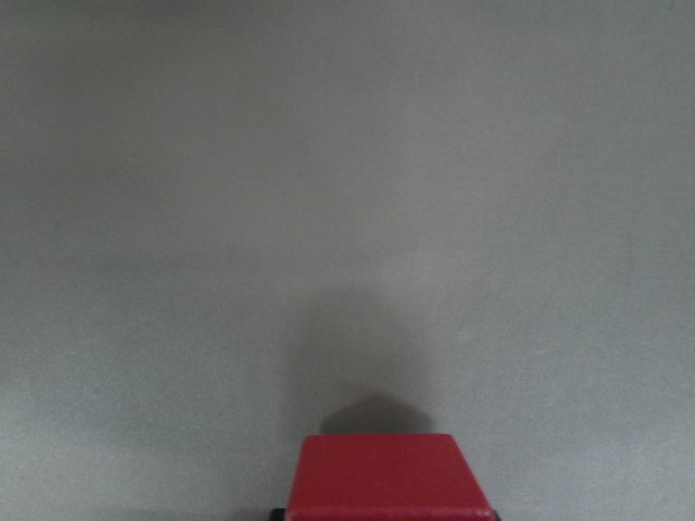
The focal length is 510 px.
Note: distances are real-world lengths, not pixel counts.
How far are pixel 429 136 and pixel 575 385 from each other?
0.099 meters

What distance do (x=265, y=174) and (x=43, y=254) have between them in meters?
0.080

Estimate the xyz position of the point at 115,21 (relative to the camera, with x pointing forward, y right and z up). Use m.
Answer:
(0.170, -0.078, 0.082)

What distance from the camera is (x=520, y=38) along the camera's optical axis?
17.1 centimetres

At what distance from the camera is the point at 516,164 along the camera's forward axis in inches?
6.77

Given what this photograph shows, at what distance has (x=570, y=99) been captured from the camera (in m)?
0.171

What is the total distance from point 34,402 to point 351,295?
115mm

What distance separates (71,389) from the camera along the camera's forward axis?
17.3cm

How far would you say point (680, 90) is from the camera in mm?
172

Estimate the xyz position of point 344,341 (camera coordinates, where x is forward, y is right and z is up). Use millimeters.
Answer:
(173, -1, -27)

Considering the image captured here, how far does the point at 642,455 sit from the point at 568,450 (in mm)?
26

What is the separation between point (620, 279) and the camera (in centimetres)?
17.3

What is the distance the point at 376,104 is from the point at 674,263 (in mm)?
116

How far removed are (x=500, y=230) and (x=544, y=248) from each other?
0.65 inches

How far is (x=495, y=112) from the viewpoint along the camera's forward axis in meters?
0.171

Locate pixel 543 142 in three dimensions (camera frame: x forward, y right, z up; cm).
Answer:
(17.2, 6.6, 4.1)

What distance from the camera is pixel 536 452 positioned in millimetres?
175

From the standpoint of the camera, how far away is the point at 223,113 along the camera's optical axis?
171 mm
